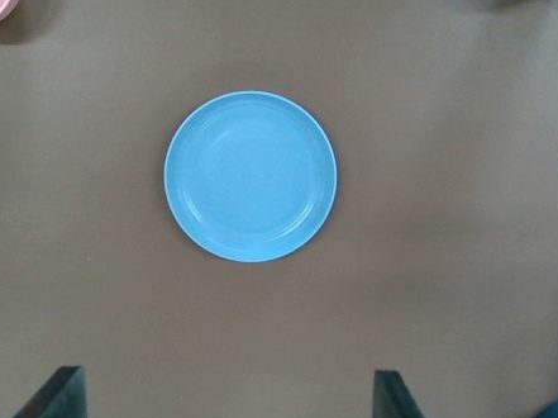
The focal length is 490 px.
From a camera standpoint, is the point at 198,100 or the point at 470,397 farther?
the point at 470,397

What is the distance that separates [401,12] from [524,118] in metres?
0.19

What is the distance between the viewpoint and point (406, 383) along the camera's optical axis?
2.127ft

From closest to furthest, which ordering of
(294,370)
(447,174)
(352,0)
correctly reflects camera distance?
1. (352,0)
2. (447,174)
3. (294,370)

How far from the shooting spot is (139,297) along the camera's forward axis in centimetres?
61.3

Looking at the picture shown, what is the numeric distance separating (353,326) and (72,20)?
1.633 feet

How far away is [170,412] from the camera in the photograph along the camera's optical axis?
0.65 meters

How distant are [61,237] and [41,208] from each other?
4.3cm

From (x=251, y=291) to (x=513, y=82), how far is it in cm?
40.1

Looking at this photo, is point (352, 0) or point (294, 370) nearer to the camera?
point (352, 0)

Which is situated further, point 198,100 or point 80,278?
point 80,278

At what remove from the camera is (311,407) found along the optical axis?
2.138 ft

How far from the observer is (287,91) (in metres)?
0.57

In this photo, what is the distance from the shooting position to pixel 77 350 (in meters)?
0.62

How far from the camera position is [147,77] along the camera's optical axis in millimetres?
560

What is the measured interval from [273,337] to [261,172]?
21.3 centimetres

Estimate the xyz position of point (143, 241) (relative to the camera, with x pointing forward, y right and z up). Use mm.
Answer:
(599, -167, -40)

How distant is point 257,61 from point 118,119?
0.18 metres

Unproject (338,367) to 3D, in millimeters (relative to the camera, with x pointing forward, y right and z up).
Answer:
(641, 77, -207)

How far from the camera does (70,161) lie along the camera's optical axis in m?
0.58

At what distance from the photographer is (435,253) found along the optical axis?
2.015 ft

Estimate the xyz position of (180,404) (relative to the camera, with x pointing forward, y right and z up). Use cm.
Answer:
(64.5, -13.1, -25.8)

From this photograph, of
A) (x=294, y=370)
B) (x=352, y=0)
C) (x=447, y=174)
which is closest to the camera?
(x=352, y=0)
